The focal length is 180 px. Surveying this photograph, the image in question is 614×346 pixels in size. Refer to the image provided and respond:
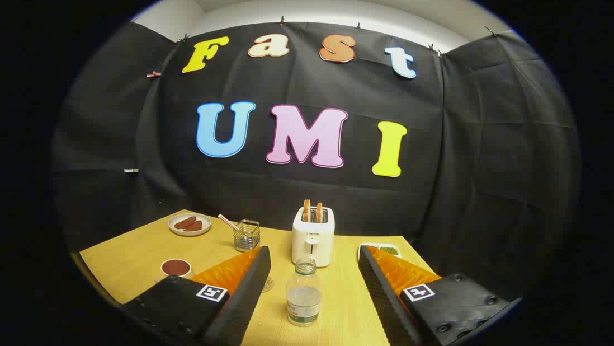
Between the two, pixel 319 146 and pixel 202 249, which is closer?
pixel 202 249

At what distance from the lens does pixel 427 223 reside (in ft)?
2.754

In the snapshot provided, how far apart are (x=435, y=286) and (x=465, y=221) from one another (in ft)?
3.012

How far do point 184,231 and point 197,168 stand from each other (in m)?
0.401

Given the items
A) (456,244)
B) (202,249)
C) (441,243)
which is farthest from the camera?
(441,243)

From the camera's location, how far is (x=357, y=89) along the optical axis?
0.804 meters

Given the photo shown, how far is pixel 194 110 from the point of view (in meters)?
0.810

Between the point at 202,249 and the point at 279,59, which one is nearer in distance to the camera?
the point at 202,249

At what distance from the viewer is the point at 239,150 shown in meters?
0.813

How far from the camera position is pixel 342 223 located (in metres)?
0.829

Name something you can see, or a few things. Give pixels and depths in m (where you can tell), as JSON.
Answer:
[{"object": "cup", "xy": [176, 267], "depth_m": 0.292}, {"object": "bottle", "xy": [303, 291], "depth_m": 0.222}, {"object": "striped straw", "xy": [228, 222], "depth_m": 0.528}, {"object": "counter", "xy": [122, 263]}, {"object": "white dish", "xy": [383, 248]}, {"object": "small wire basket", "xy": [247, 235]}]

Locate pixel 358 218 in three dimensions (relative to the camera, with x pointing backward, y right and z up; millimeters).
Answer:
(-829, 246, -251)

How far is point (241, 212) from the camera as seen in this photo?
846mm

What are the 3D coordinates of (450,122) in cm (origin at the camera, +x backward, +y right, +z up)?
(-75.4, 79.4, 33.2)

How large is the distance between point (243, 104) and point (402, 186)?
0.910 metres

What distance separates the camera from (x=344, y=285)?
0.402 metres

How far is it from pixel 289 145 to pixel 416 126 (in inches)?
26.19

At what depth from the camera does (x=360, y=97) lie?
80.4 centimetres
